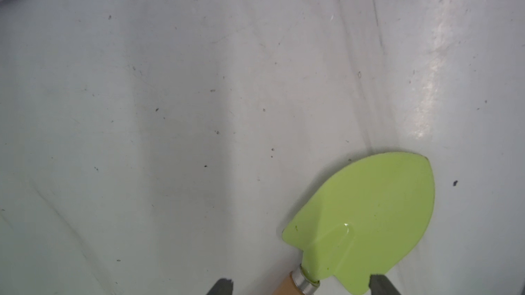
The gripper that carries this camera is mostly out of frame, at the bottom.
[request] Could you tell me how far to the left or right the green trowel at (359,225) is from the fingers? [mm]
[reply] Right 45 mm.
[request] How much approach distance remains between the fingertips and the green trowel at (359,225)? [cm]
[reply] About 5 cm.
